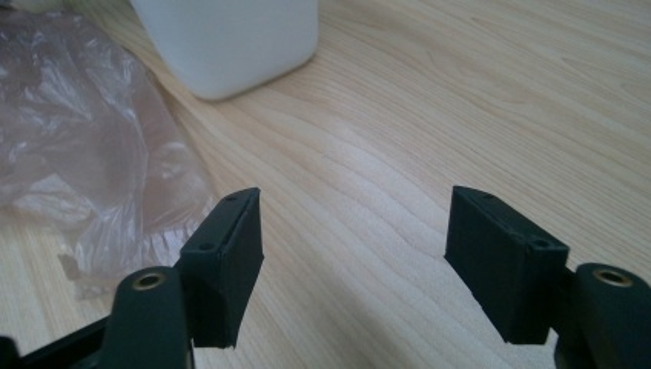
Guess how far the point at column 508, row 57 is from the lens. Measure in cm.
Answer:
23.7 cm
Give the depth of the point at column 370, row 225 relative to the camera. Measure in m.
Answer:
0.165 m
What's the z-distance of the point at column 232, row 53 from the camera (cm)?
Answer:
20.0 cm
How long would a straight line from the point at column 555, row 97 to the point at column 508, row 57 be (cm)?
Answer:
4.6 cm
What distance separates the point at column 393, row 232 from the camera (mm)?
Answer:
162 mm
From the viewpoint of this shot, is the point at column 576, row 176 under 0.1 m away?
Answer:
no
